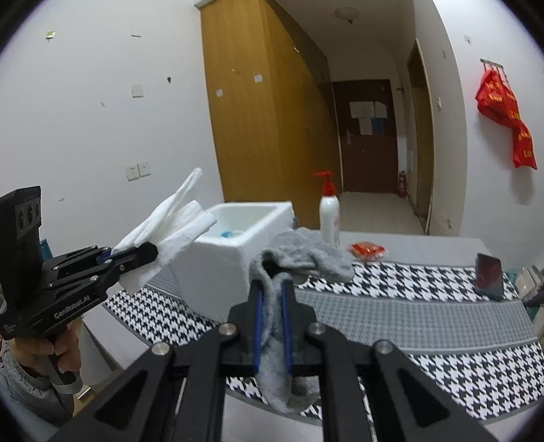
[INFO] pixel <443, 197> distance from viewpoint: 137.3 cm
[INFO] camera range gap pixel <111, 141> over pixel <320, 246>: 78.9 cm
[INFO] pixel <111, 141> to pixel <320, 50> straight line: 334.7 cm
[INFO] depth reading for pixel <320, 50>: 268.4 cm
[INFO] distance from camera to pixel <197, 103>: 149.4 cm
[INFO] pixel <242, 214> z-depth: 43.6 cm
